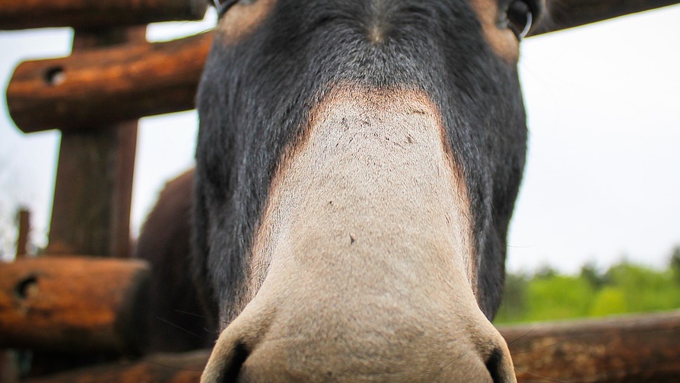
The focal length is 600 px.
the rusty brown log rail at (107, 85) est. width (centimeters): 11.1
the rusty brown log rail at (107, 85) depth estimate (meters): 0.896
